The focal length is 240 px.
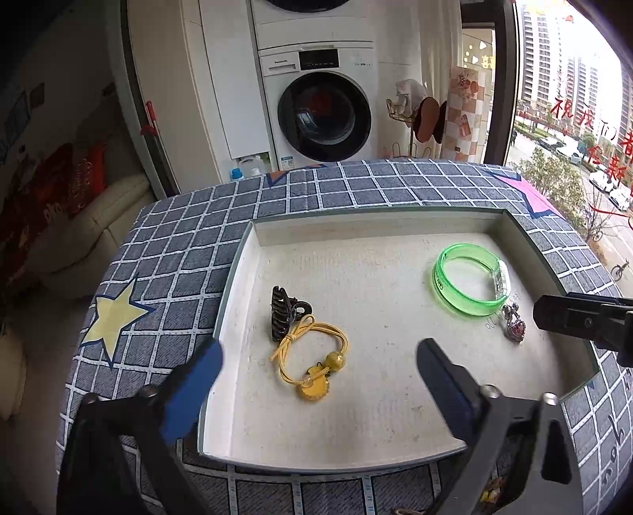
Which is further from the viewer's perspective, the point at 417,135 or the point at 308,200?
the point at 417,135

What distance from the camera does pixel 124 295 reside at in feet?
0.753

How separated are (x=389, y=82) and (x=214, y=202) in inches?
48.71

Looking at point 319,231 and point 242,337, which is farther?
point 319,231

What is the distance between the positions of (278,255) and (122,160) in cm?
135.2

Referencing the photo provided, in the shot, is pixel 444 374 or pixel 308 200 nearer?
pixel 444 374

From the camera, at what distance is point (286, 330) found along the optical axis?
6.79 inches

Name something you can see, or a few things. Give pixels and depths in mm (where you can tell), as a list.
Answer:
- green bangle (469, 285)
- washing machine (320, 110): 1024 mm
- pink heart pendant (514, 327): 147 mm
- shallow white tray (396, 428): 125 mm

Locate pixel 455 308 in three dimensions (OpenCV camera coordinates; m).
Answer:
(0.112, 0.030, 0.177)

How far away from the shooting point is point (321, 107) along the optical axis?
1006mm

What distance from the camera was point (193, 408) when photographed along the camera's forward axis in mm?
76

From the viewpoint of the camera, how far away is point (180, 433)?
63 mm

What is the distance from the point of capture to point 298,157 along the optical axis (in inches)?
49.82

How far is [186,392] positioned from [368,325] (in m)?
0.137

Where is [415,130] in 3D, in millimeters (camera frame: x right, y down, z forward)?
(482, -705, 1013)

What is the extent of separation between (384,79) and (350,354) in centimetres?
139.1

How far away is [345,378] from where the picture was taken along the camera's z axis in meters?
0.153

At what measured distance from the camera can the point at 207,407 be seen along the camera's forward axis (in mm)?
116
